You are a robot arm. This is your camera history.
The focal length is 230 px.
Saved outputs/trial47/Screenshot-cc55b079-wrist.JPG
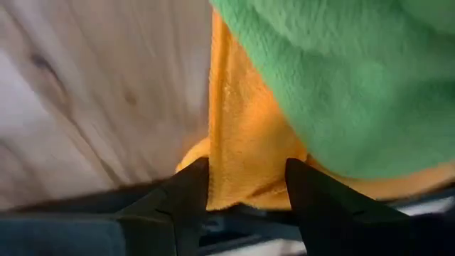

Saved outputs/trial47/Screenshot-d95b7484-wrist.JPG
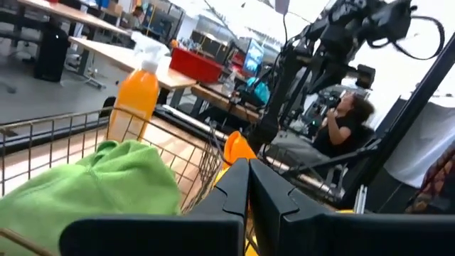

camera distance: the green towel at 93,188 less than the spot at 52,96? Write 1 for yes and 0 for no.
1

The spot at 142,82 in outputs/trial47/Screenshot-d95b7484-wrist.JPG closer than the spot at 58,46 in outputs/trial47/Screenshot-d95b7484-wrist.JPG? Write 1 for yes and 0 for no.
1

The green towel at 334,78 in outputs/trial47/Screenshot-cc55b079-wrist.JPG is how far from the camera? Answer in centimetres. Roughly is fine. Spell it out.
nine centimetres

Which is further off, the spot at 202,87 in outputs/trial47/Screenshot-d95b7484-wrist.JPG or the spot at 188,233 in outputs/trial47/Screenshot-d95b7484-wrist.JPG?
the spot at 202,87 in outputs/trial47/Screenshot-d95b7484-wrist.JPG

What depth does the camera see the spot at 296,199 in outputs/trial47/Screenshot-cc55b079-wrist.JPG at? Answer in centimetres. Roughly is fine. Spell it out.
nine centimetres

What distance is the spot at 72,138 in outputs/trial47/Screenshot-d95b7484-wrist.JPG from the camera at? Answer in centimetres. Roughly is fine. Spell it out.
forty-nine centimetres

